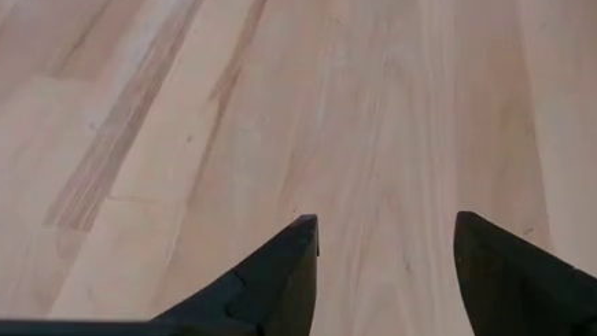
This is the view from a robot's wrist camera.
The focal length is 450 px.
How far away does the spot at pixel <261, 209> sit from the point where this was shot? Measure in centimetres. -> About 23.8 cm from the camera.
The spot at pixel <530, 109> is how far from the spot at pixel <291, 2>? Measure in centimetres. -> 18.7 cm or so.
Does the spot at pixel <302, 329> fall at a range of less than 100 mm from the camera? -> Yes.
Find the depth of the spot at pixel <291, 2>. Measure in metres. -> Maybe 0.333 m.
